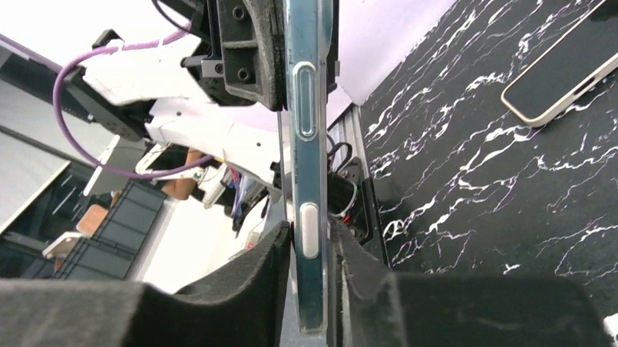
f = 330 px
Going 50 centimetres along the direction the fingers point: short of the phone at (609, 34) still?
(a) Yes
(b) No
(b)
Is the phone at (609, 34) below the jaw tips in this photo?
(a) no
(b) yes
(a)
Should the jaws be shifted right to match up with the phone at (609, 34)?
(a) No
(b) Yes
(b)
